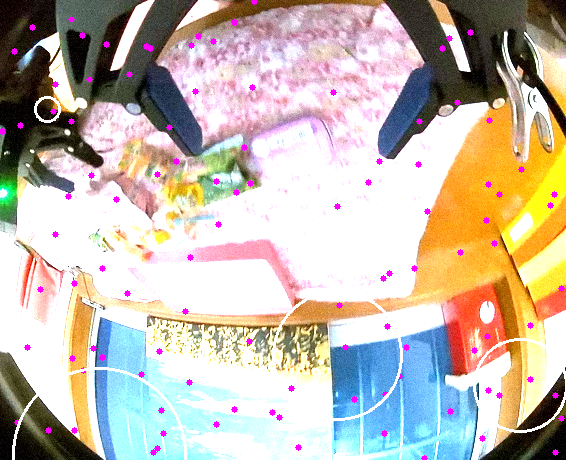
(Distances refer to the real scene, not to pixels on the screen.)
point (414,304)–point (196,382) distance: 51.1 cm
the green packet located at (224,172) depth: 15.7 cm
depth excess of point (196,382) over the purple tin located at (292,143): 22.0 cm
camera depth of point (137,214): 18.5 cm
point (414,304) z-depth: 35.1 cm
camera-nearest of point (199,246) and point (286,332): point (199,246)
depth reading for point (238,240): 27.4 cm
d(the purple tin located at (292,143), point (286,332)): 37.4 cm
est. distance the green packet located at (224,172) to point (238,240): 13.3 cm
